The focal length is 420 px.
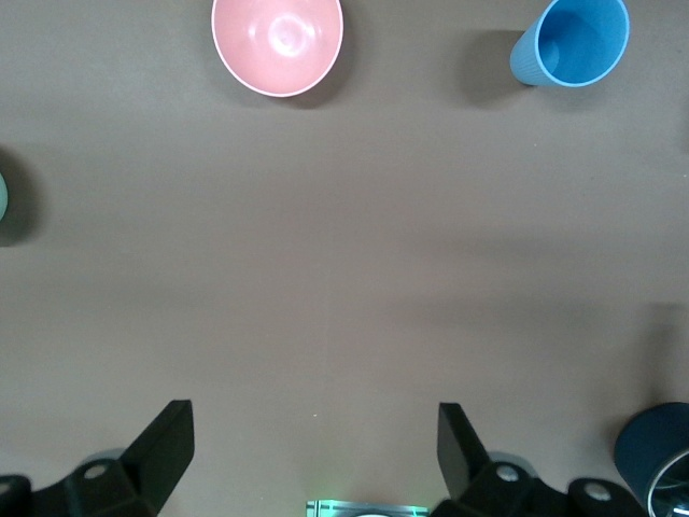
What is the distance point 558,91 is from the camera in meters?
0.483

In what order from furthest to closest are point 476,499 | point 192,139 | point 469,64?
point 192,139
point 469,64
point 476,499

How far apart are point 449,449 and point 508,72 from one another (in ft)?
1.547

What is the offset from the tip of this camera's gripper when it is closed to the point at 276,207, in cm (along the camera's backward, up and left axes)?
(-36.7, 12.7, 8.0)

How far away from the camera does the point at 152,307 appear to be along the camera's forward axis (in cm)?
57.5

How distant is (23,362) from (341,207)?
0.523 metres

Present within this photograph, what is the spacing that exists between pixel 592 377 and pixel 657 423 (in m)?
0.097

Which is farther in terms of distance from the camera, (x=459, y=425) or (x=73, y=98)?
(x=73, y=98)

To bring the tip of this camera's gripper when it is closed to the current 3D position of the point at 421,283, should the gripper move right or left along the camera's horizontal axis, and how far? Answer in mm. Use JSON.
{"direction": "right", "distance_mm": 109}

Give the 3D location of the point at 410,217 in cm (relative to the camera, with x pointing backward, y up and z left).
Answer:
(-52.9, 5.5, -8.0)

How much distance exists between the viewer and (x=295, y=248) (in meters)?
0.545

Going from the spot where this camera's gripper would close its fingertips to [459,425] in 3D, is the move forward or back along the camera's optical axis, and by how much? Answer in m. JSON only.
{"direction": "back", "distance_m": 0.035}

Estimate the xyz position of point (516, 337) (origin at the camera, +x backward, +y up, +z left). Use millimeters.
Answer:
(-571, -107, -232)

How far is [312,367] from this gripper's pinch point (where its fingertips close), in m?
0.442

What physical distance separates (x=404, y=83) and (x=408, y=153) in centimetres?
8.0

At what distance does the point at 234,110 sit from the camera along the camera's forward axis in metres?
0.500

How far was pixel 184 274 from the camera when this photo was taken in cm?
56.0

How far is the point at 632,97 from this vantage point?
0.482m

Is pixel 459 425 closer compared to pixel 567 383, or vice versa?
pixel 459 425

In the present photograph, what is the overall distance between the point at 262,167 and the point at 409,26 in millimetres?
236

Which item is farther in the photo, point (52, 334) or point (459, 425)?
point (52, 334)

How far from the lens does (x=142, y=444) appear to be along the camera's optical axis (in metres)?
0.118

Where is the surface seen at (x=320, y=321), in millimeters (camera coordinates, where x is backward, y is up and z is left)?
(-573, -84, 37)

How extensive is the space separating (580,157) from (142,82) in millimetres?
536

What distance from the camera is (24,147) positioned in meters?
0.520

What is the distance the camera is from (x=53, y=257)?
0.560 m

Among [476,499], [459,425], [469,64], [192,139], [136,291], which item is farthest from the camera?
[136,291]
